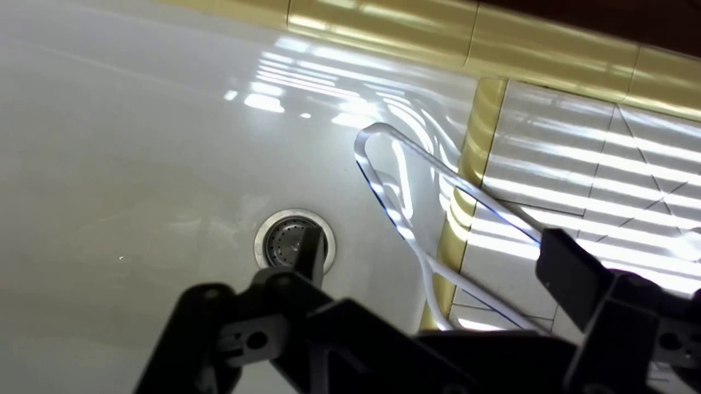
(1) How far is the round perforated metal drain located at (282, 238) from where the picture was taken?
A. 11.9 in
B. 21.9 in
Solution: B
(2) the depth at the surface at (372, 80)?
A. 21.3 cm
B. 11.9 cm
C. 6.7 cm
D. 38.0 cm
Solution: D
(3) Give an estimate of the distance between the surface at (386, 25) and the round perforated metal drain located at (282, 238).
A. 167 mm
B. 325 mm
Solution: B
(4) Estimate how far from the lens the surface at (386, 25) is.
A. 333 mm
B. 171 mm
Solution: A
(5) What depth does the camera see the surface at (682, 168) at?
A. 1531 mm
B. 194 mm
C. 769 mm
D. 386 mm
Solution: D
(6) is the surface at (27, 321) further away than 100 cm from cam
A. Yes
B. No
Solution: B
